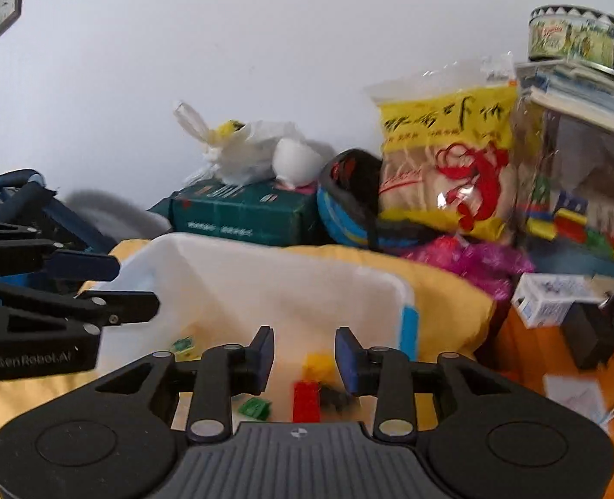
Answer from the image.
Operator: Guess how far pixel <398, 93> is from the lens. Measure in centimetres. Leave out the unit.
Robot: 51.4
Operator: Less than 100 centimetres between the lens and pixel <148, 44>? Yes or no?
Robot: Yes
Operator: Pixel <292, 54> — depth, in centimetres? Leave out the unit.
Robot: 55.2
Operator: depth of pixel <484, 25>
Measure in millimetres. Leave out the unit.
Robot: 386
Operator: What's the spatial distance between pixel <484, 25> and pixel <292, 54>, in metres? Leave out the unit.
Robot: 0.369
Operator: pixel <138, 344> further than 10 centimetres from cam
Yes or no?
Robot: Yes
